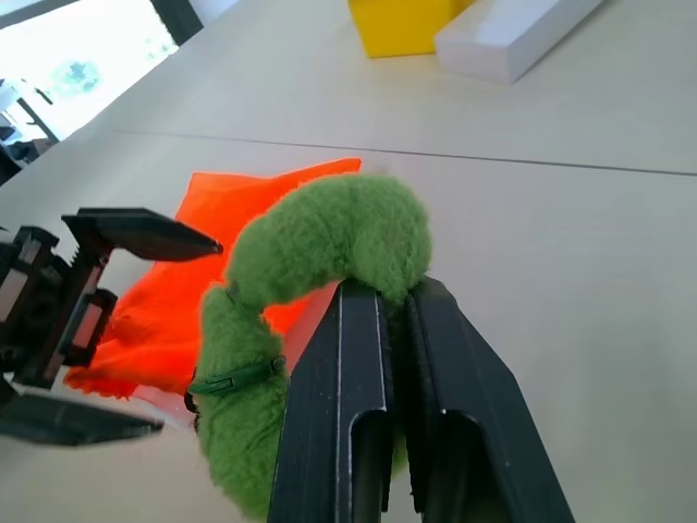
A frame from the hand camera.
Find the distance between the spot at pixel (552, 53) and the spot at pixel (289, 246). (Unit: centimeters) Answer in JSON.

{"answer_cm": 35.8}

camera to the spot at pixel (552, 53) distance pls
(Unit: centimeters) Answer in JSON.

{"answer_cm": 34.9}

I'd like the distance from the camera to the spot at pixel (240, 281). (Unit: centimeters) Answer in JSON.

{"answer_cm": 9.2}

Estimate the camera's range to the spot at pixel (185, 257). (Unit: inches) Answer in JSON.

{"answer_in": 7.7}

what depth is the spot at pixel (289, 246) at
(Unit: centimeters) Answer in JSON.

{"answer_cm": 8.8}

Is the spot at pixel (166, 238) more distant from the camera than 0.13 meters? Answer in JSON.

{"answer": true}

